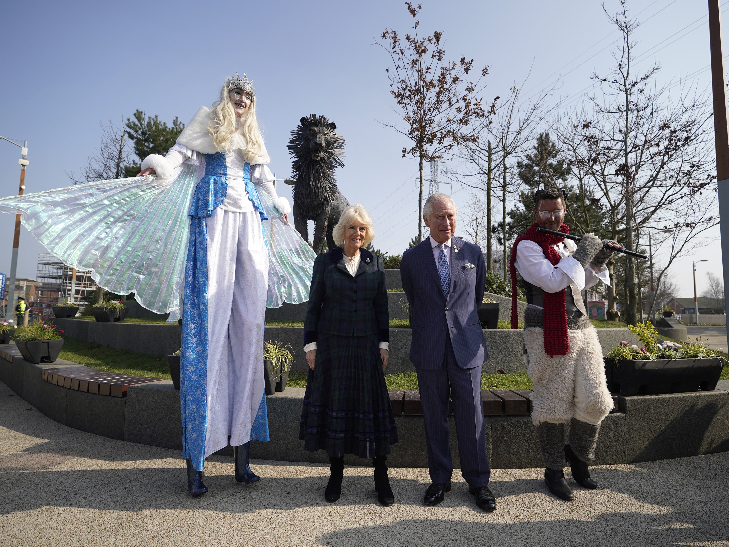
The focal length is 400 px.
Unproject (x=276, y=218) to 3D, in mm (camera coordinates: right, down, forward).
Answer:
(-752, -475, 3453)

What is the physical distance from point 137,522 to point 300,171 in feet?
16.2

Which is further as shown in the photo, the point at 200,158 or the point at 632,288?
the point at 632,288

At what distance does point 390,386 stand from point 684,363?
99.6 inches

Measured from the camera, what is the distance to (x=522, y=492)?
8.34 feet

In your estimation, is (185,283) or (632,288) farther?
(632,288)

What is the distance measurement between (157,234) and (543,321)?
286 centimetres

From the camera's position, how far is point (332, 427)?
8.14ft

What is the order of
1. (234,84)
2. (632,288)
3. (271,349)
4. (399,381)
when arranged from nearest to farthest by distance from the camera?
(234,84)
(271,349)
(399,381)
(632,288)

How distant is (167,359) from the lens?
10.9ft

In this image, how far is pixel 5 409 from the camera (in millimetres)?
4923

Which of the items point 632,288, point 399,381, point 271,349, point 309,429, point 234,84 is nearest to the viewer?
point 309,429

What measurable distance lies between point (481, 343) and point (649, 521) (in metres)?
1.25

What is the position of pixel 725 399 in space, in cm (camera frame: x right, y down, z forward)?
(282, 98, 317)

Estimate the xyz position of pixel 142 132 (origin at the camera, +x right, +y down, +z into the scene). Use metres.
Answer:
(-10.16, -6.44, 18.36)

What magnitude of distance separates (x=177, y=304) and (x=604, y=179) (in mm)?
11709

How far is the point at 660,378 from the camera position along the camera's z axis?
10.3 ft

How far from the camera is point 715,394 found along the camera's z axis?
3129mm

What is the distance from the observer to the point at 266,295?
299 cm

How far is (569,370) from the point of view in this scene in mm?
2496

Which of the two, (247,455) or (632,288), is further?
(632,288)

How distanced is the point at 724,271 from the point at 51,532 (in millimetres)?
7445

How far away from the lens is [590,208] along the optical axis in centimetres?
1671
